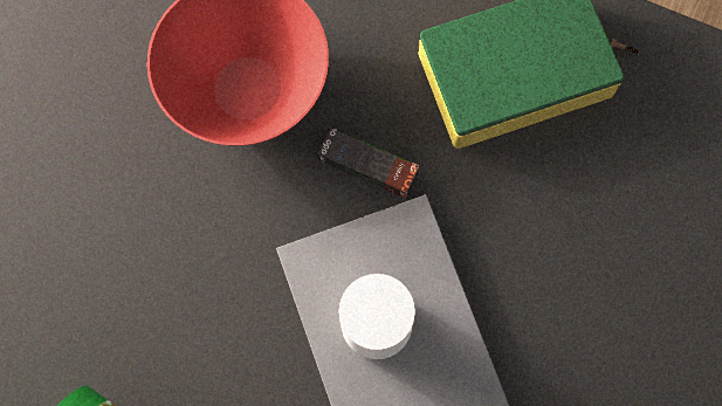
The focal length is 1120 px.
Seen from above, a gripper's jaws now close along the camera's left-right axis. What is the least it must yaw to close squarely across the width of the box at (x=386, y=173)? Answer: 62°.
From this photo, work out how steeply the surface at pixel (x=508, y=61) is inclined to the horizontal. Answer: 0°.
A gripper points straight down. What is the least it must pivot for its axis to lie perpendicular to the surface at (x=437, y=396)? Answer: 0°.
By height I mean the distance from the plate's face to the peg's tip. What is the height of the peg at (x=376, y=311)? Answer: 47 millimeters.
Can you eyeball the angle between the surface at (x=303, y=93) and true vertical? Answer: 34°.
